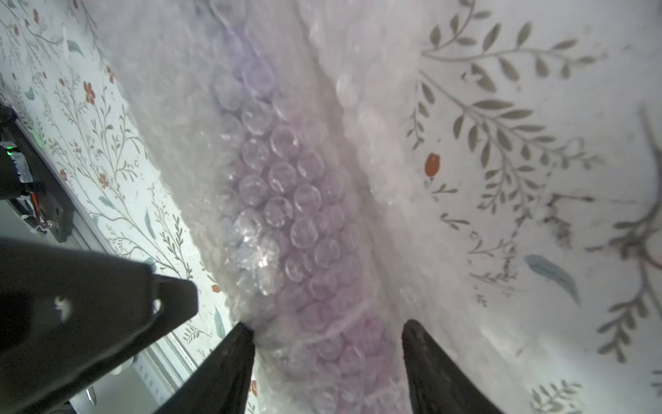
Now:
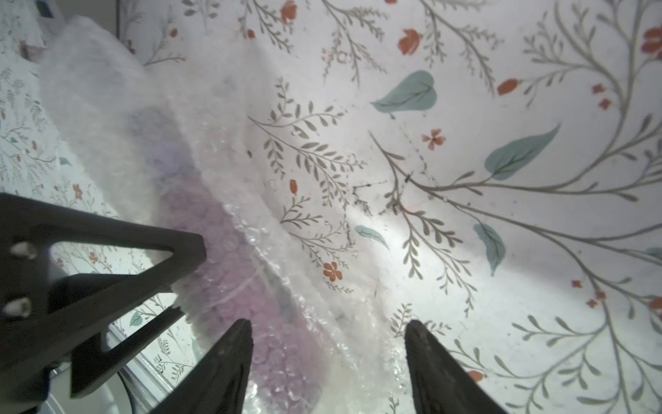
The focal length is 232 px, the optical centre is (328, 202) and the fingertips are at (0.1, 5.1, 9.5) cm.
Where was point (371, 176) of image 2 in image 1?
[603, 186]
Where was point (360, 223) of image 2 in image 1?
[541, 252]
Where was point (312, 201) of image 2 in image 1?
[461, 196]
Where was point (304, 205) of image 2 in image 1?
[441, 198]
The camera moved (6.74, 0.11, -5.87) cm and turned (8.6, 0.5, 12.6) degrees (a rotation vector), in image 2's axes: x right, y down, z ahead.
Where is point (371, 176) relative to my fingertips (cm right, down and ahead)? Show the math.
In image 1: (603, 186)
Lens distortion: small
Corrected for the turn = (603, 186) rotated by (-8.6, -0.5, -12.6) degrees = (587, 163)
Parallax in x = 587 - 371 = 216 px
Pixels from centre = 587 - 328 = 259 px
Depth = (focal length * move right - pixels from centre * move ahead) / parallax = (232 * 6.74 - 259 * (-5.87)) / 216 = (1563.68 - (-1520.33)) / 216 = 3084.01 / 216 = 14.3 cm
Right of the camera = (x - centre x) * depth / focal length = (371 - 328) * 14.3 / 232 = 2.7 cm
Down from the camera = (y - centre y) * depth / focal length = (176 - 202) * 14.3 / 232 = -1.6 cm
Offset = (right, down, depth) - fingertips = (2.7, -1.6, 14.3) - (0.1, 5.1, 9.5) = (2.6, -6.7, 4.8) cm
Would closing now pinch that exact spot? no
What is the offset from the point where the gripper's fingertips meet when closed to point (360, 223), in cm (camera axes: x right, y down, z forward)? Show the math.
In image 1: (541, 252)
Lens distortion: small
Corrected for the turn = (541, 252) rotated by (-8.6, -0.5, -12.6) degrees = (553, 239)
Parallax in x = 553 - 360 = 193 px
Pixels from centre = 553 - 328 = 225 px
Depth = (focal length * move right - pixels from centre * move ahead) / parallax = (232 * 6.74 - 225 * (-5.87)) / 193 = (1563.68 - (-1320.75)) / 193 = 2884.43 / 193 = 14.9 cm
Right of the camera: about 2.1 cm
Down from the camera: about 1.2 cm
Offset = (right, down, depth) - fingertips = (2.1, 1.2, 14.9) - (0.1, 5.1, 9.5) = (2.0, -3.9, 5.4) cm
Would closing now pinch that exact spot? no
